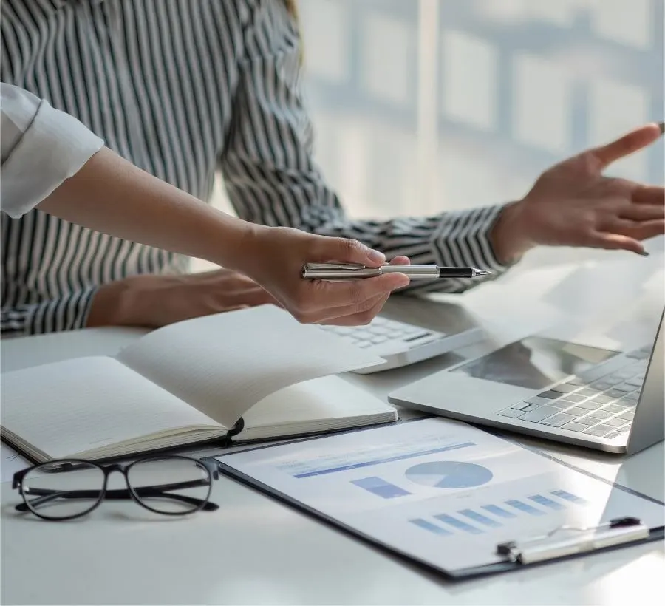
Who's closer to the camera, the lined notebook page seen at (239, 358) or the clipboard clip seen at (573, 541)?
The clipboard clip.
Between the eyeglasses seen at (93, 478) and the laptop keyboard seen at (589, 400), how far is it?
39.1 centimeters.
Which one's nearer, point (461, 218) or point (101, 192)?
Point (101, 192).
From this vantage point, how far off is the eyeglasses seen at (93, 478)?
101.2 centimeters.
